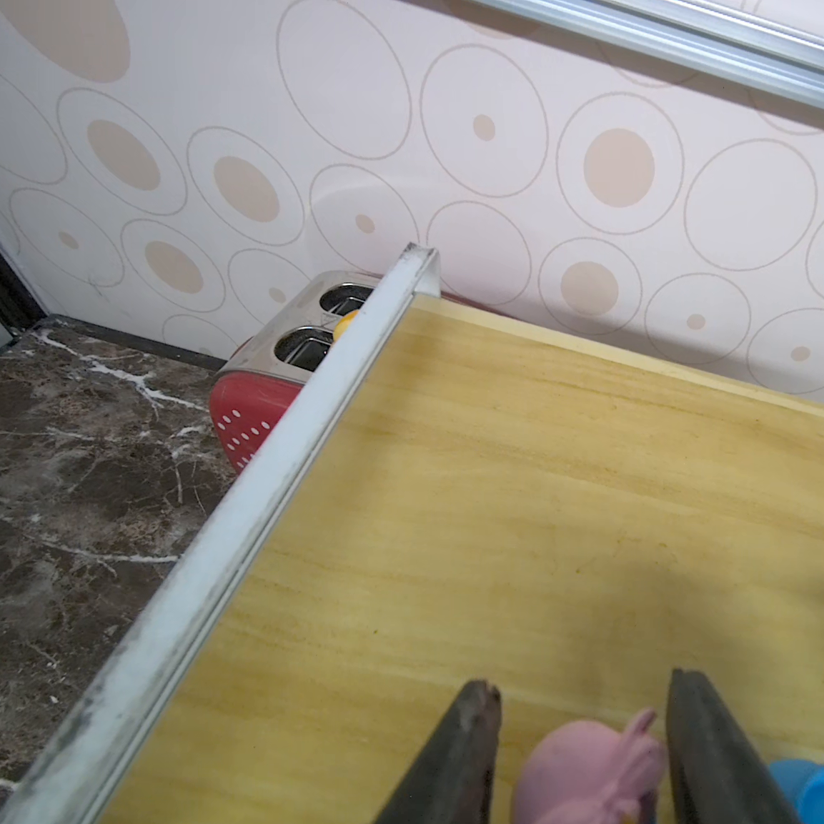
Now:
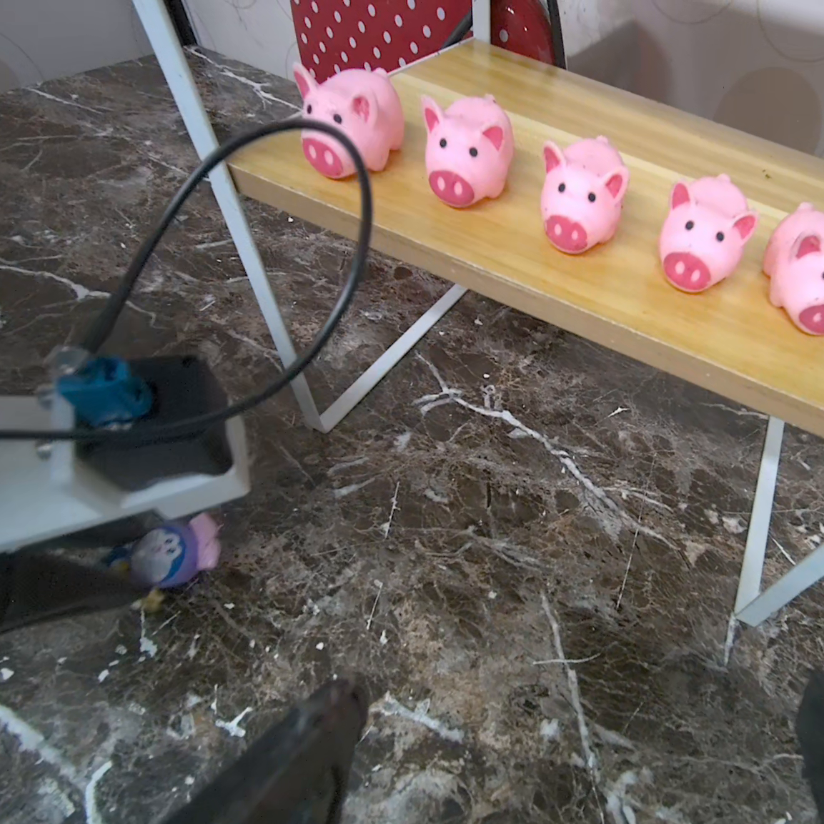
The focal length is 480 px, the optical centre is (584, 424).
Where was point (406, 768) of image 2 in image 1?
out of view
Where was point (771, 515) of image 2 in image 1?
hidden
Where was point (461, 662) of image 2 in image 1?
out of view
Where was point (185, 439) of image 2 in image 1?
moved
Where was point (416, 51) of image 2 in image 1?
hidden
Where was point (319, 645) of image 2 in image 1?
out of view
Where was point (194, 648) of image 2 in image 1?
out of view
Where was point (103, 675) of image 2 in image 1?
out of view
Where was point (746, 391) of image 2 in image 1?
out of view
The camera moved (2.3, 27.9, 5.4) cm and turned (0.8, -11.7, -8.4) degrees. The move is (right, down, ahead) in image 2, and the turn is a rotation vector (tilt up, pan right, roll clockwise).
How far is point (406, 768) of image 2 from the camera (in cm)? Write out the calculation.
Same point in image 1: out of view, so can't triangulate
Depth by eye: about 21.5 cm
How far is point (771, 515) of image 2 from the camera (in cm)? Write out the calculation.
Same point in image 1: hidden, so can't triangulate
Depth by eye: about 32.5 cm
